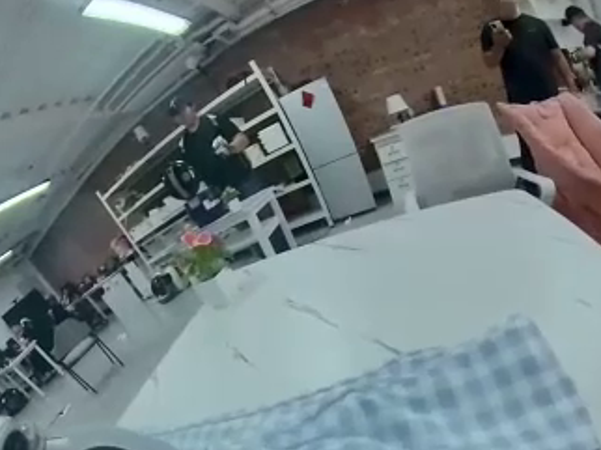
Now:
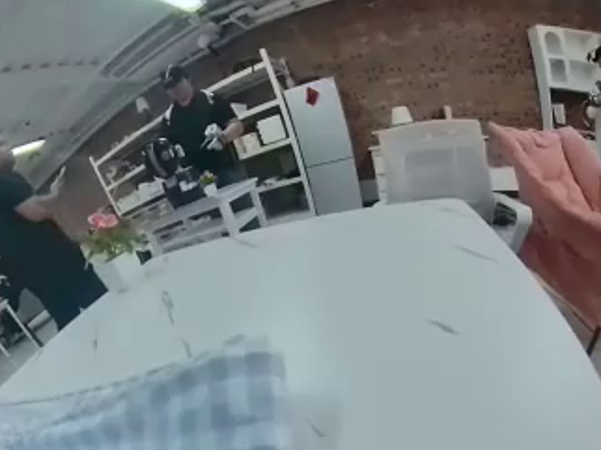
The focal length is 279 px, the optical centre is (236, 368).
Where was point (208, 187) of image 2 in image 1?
[231, 202]
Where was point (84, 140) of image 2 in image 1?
[87, 177]
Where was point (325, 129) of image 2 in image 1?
[325, 129]
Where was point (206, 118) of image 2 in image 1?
[212, 136]
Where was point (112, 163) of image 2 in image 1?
[119, 194]
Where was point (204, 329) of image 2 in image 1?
[381, 326]
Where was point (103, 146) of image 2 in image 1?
[107, 179]
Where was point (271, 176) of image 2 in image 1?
[280, 182]
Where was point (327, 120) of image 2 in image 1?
[326, 120]
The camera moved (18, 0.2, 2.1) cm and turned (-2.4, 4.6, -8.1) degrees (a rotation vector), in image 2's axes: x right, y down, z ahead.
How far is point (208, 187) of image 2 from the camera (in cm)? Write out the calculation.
Match in image 1: (231, 202)
Lens distortion: too large to triangulate
Estimated depth ≈ 163.8 cm
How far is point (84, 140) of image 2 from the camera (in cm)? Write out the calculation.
Match in image 1: (87, 177)
Lens distortion: too large to triangulate
Estimated depth ≈ 366.7 cm
